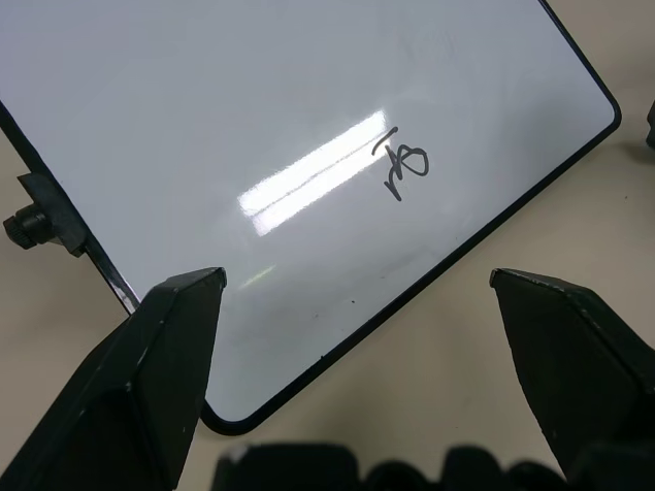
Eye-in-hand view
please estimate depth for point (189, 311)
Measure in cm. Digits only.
8.0

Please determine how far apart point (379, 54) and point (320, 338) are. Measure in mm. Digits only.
137

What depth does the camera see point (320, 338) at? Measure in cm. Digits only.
16.3

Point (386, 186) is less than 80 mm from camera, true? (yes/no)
No

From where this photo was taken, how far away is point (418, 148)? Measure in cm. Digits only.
19.3

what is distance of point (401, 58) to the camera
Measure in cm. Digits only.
20.0

